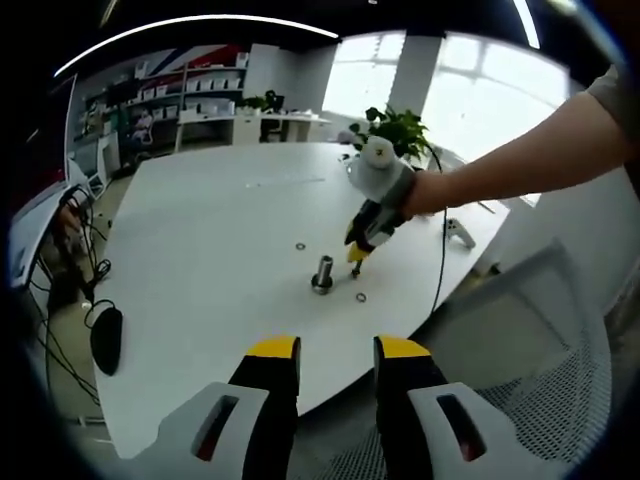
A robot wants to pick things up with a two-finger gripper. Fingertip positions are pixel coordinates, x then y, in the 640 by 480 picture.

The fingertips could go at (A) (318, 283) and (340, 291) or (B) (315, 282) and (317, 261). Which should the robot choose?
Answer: B

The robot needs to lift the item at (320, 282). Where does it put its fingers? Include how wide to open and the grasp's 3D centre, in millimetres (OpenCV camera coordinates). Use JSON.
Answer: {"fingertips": [[312, 270], [334, 278]], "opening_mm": 37, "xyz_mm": [-17, 49, 340]}

